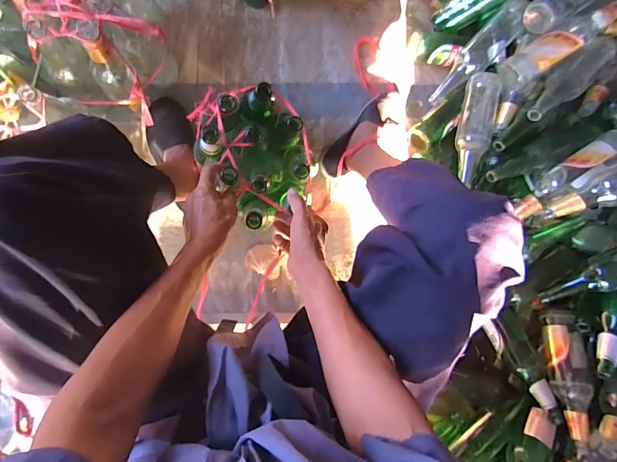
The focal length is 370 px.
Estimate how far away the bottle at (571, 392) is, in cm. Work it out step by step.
Edge pixels: (556, 310), (585, 453)
True size ≈ 28.7 cm
Apparent size = √((585 − 556)² + (453 − 310)²) = 146 px
Depth = focal length × true size / apparent size = 370 × 28.7 / 146 = 72.7 cm
